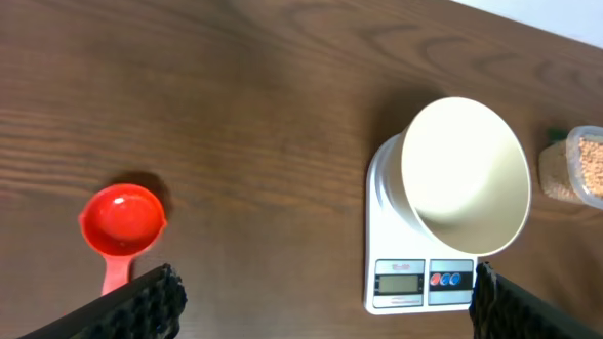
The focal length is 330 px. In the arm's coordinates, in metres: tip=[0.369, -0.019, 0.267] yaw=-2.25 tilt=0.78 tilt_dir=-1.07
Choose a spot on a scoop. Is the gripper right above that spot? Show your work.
Scoop: pixel (121, 217)
Going straight down, the gripper lands at: (235, 265)
Gap right in the image ≈ -0.107 m
Gap up in the image ≈ 0.042 m
Image right, in the arm's axes = (cos(yaw), sin(yaw)) = (cos(-2.25), sin(-2.25)) = (-0.628, -0.778)
Image up, in the arm's axes = (-sin(yaw), cos(yaw)) = (0.778, -0.628)
Move = gap right × image right + gap up × image up = -0.107 × (-0.628, -0.778) + 0.042 × (0.778, -0.628) = (0.100, 0.057) m
Goal = tip + move = (0.369, -0.019) + (0.100, 0.057) = (0.469, 0.038) m
Length of the move = √(0.100² + 0.057²) = 0.115 m
Lined up (within 0.02 m)? 0.115 ≥ 0.02, so no
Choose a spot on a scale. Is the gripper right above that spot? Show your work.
Scale: pixel (420, 276)
Going straight down, the gripper lands at: (235, 265)
Gap right in the image ≈ 0.211 m
Gap up in the image ≈ -0.012 m
Image right, in the arm's axes = (cos(yaw), sin(yaw)) = (cos(-2.25), sin(-2.25)) = (-0.628, -0.778)
Image up, in the arm's axes = (-sin(yaw), cos(yaw)) = (0.778, -0.628)
Move = gap right × image right + gap up × image up = 0.211 × (-0.628, -0.778) + (-0.012) × (0.778, -0.628) = (-0.142, -0.157) m
Goal = tip + move = (0.369, -0.019) + (-0.142, -0.157) = (0.227, -0.176) m
Length of the move = √((-0.142)² + (-0.157)²) = 0.212 m
Lined up (within 0.02 m)? 0.212 ≥ 0.02, so no
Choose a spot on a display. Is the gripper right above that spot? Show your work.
Display: pixel (397, 284)
Going straight down, the gripper lands at: (235, 265)
Gap right in the image ≈ 0.180 m
Gap up in the image ≈ -0.021 m
Image right, in the arm's axes = (cos(yaw), sin(yaw)) = (cos(-2.25), sin(-2.25)) = (-0.628, -0.778)
Image up, in the arm's axes = (-sin(yaw), cos(yaw)) = (0.778, -0.628)
Move = gap right × image right + gap up × image up = 0.180 × (-0.628, -0.778) + (-0.021) × (0.778, -0.628) = (-0.129, -0.127) m
Goal = tip + move = (0.369, -0.019) + (-0.129, -0.127) = (0.240, -0.146) m
Length of the move = √((-0.129)² + (-0.127)²) = 0.181 m
Lined up (within 0.02 m)? 0.181 ≥ 0.02, so no
